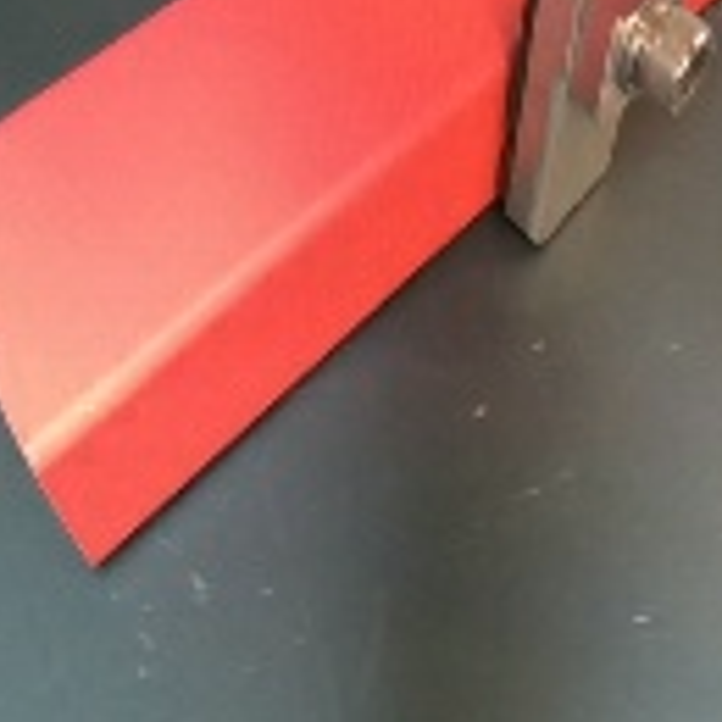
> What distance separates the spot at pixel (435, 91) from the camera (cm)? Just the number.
12.2
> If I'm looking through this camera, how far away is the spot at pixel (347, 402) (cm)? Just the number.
13.0
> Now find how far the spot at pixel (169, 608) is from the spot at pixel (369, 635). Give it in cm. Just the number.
2.7
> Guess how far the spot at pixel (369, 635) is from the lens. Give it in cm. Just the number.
11.7
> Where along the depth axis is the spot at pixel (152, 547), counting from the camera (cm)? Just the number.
12.3
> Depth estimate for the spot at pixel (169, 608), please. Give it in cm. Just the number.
12.0
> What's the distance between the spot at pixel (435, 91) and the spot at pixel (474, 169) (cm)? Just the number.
1.5
